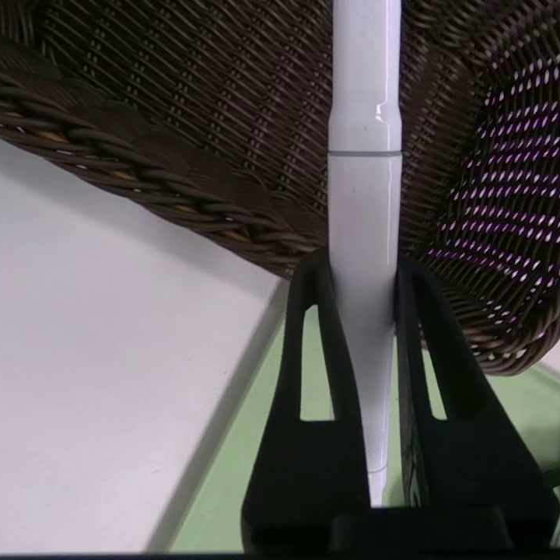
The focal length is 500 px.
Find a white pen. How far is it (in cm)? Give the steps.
Position in the image: (365, 194)
Edge pixels: (329, 252), (397, 252)
Size in the image = 397 - 329 = 68 px
Real size: about 1.6 cm
Depth = focal length * real size / size in the image = 500 * 1.6 / 68 = 11.8 cm
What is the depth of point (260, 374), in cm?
27.5
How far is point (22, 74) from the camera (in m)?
0.164
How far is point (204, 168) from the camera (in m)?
0.204
